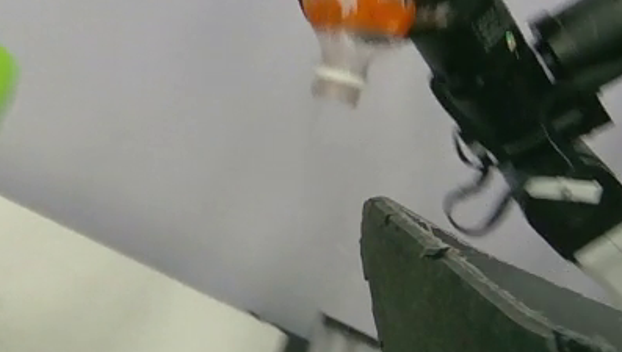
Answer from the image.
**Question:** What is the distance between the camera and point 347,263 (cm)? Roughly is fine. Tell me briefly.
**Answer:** Looks like 89 cm.

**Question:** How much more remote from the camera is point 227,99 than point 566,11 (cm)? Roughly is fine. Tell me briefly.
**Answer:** Close to 41 cm.

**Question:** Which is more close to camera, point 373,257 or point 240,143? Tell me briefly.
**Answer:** That's point 373,257.

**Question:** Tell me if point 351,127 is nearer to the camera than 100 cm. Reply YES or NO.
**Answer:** YES

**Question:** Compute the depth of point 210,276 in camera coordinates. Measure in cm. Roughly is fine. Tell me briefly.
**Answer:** Approximately 93 cm.

